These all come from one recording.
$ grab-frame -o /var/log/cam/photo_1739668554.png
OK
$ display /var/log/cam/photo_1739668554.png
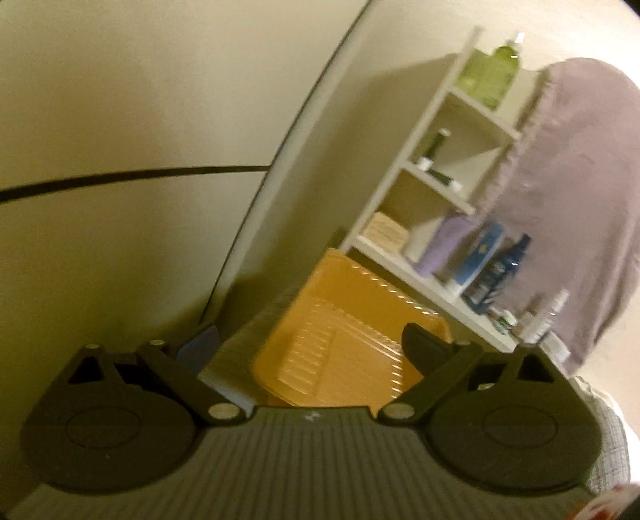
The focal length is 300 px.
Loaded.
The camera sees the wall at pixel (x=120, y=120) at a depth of 17.6 centimetres.
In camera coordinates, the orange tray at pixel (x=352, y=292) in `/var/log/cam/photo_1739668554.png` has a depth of 40.3 centimetres.
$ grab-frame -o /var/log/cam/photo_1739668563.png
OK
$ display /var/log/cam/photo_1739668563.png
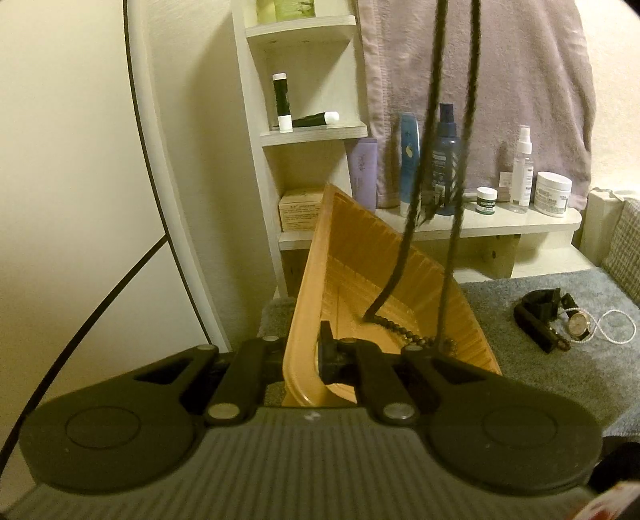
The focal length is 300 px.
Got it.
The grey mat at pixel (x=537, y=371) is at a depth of 24.0 centimetres.
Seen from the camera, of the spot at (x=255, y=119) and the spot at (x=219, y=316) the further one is the spot at (x=219, y=316).
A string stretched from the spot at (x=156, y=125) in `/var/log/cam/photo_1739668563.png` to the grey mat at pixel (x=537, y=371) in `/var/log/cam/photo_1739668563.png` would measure 56.6 centimetres.
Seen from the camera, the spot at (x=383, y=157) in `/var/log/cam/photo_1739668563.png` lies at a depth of 38.4 centimetres.
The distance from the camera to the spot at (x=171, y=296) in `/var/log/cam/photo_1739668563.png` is 41.2 centimetres.
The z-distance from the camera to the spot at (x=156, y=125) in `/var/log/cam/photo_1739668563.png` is 33.9 centimetres.
